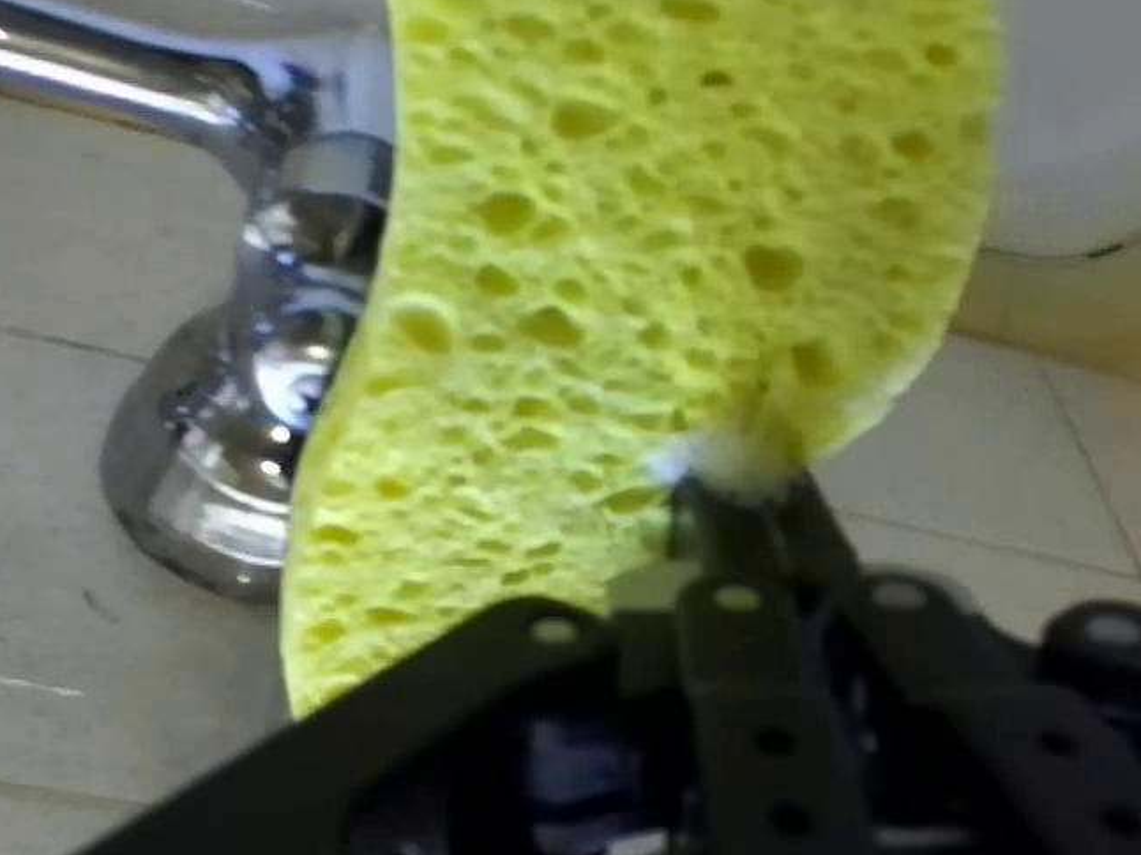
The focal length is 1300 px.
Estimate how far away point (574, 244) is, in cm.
13.8
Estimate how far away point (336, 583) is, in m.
0.151
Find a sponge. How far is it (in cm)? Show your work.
Position in the image: (633, 209)
Opposite edges: (370, 299), (924, 366)
Span in the image = sqrt((924 - 370)^2 + (366 - 299)^2) = 558 px
True span ≈ 6.2 cm
Distance = focal length * true span / span in the image = 1300 * 6.2 / 558 = 14.4 cm
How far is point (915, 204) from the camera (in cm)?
13.8
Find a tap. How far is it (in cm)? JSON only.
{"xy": [223, 449], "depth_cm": 25.2}
